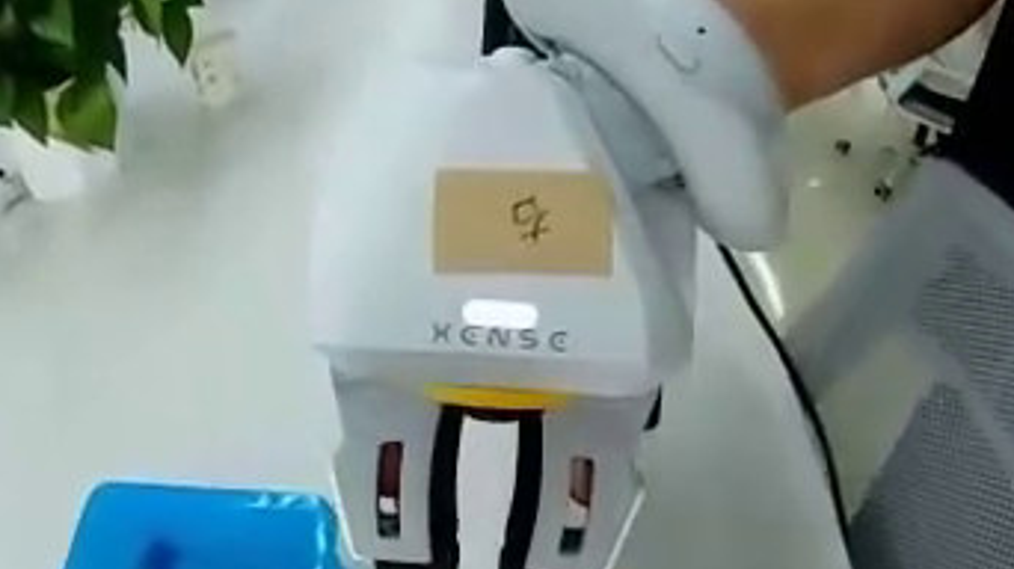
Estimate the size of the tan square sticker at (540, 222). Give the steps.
True span ≈ 2.6 cm
Opposite edges: (433, 219), (611, 225)
Span in pixels = sqrt((611 - 433)^2 + (225 - 219)^2) = 178 px
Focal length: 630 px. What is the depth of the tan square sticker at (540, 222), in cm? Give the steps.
Distance from the camera = focal length * true span / span in pixels = 630 * 2.6 / 178 = 9.2 cm
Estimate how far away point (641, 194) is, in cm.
9.7
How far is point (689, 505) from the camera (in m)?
0.29
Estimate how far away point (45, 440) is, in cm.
33.8
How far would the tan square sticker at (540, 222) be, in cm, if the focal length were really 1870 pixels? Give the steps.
Distance from the camera = focal length * true span / span in pixels = 1870 * 2.6 / 178 = 27.3 cm
